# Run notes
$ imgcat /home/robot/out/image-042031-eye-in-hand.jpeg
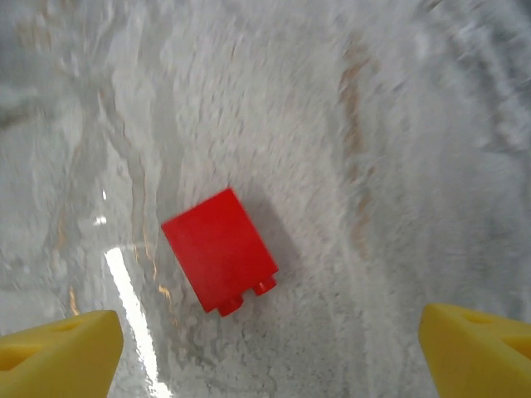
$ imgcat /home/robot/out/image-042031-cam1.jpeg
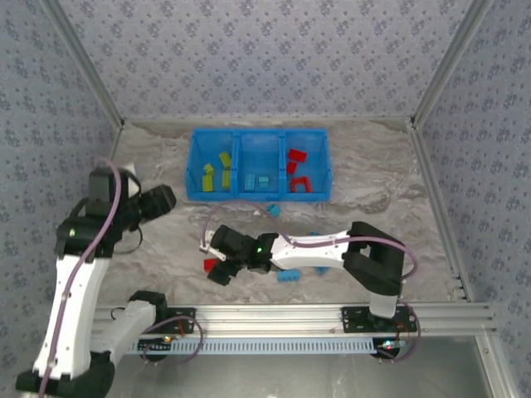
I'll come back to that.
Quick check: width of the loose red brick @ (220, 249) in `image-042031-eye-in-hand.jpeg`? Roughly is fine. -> ~3 cm
